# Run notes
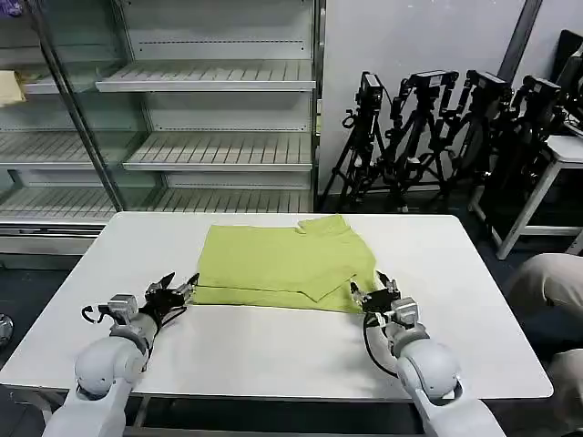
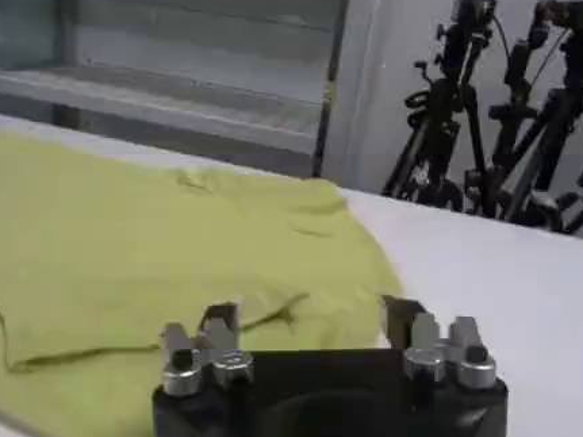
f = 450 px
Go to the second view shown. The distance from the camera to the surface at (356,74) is 132.8 centimetres.
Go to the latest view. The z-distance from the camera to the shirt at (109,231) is 36.1 centimetres.
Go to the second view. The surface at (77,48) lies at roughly 143.4 centimetres from the camera.
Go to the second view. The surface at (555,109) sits 97.7 centimetres from the camera.
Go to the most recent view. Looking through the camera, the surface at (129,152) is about 54.4 centimetres away.
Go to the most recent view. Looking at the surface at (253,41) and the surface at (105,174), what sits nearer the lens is the surface at (105,174).
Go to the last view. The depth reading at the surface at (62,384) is 21.5 centimetres.
